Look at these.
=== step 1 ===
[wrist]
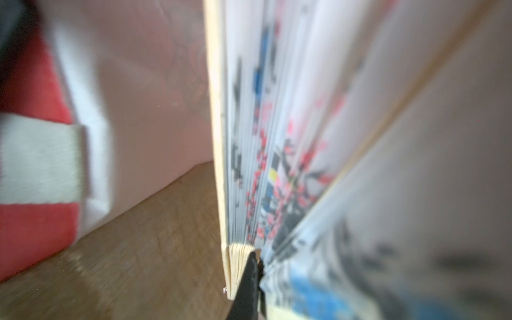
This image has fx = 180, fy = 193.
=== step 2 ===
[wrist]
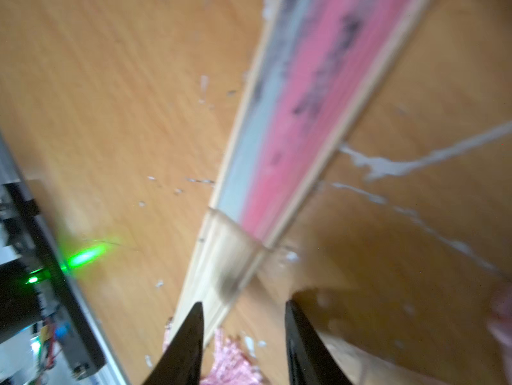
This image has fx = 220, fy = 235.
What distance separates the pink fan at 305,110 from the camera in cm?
8.0 cm
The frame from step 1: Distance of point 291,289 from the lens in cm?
6.6 cm
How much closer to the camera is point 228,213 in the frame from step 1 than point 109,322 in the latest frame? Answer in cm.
8.8 cm
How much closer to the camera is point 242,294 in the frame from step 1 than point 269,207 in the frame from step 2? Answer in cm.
2.6 cm
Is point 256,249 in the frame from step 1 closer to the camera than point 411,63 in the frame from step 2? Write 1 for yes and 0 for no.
0
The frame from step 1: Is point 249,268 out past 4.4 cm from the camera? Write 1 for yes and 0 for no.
1
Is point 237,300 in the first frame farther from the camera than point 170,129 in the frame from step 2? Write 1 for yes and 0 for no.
0
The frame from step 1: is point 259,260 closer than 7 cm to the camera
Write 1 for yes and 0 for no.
0
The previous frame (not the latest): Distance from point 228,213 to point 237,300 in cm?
3.4 cm
